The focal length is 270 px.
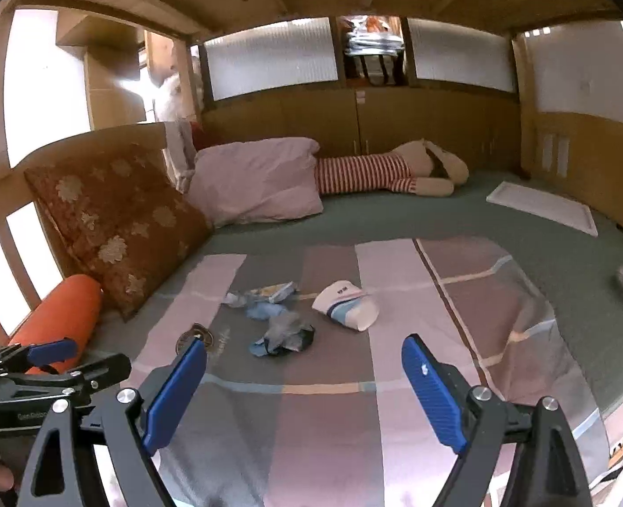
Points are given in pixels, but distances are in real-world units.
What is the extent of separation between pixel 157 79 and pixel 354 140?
1235 millimetres

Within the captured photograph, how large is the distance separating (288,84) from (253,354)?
1381 millimetres

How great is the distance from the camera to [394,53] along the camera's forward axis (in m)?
1.216

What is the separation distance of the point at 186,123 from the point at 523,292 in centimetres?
142.8

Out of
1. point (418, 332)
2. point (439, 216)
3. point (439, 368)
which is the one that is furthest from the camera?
point (439, 216)

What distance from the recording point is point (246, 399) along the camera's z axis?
0.312 meters

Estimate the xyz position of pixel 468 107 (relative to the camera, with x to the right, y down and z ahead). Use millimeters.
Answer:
(875, -827, 1166)

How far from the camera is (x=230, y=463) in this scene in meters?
0.226

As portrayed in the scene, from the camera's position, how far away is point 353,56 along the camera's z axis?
1.246 metres

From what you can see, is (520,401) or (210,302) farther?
(210,302)

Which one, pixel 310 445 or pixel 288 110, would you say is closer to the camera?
pixel 310 445

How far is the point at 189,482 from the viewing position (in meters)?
0.197

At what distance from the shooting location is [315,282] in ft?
1.771

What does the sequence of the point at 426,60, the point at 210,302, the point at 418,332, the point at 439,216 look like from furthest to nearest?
the point at 426,60, the point at 439,216, the point at 210,302, the point at 418,332

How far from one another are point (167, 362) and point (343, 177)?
89.6 centimetres

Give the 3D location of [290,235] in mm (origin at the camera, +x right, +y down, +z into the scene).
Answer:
(-59, -53, 774)

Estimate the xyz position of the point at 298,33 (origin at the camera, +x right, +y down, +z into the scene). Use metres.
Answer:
(-0.064, -1.203, 1.117)

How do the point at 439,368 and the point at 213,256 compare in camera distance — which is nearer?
the point at 439,368

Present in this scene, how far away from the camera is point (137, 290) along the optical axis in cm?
50.8

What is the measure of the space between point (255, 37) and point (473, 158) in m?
1.401

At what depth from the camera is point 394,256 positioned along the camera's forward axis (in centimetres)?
59.1

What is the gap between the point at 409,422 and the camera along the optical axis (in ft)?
0.834

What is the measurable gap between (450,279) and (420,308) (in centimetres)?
11.5
